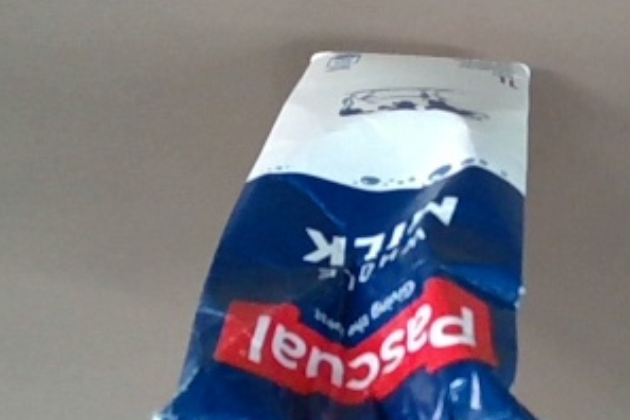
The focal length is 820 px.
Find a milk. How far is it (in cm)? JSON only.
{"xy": [376, 285], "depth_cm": 14.9}
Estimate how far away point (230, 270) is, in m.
0.154
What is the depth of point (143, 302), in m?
0.363
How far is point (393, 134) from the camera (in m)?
0.197
